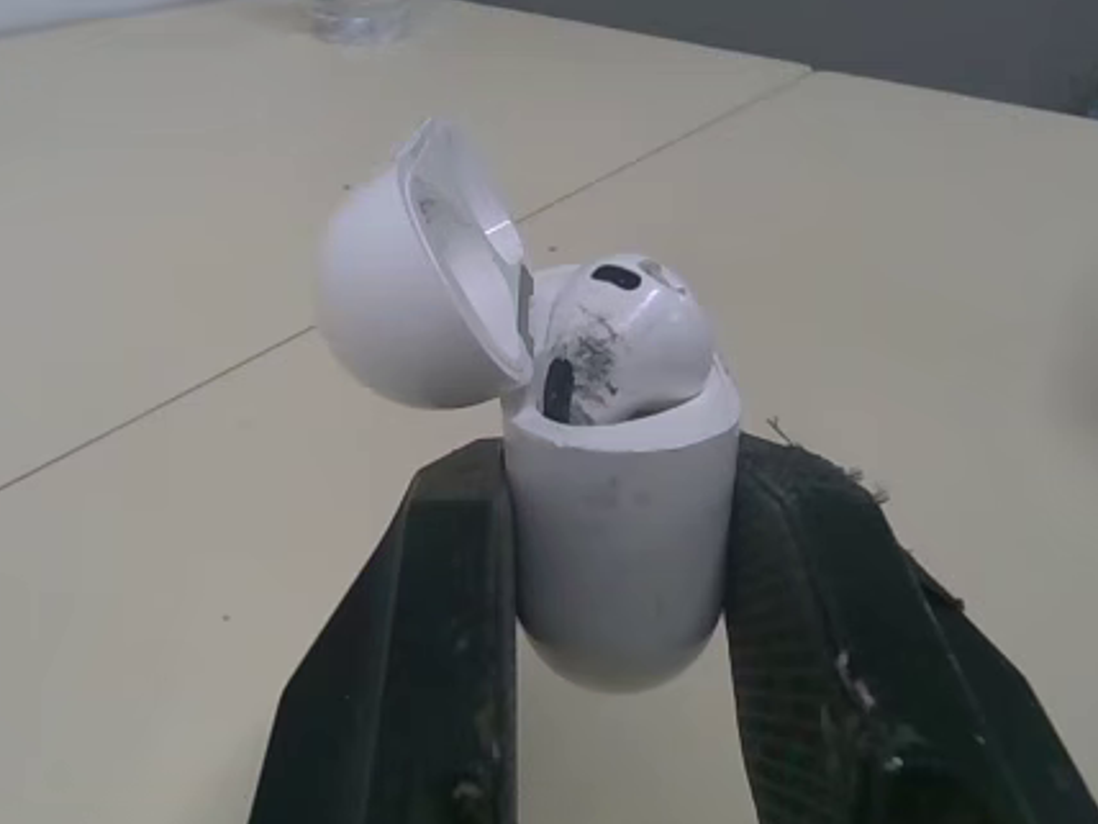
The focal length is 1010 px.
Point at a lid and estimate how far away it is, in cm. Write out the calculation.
Position in the image: (422, 278)
Opposite edges: (418, 132), (426, 407)
Apparent size = sqrt((426 - 418)^2 + (407 - 132)^2) = 275 px
Physical size ≈ 2.1 cm
Depth = focal length * physical size / apparent size = 1010 * 2.1 / 275 = 7.7 cm
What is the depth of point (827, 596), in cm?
6.7
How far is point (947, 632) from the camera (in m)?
0.066
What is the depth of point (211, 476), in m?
0.239
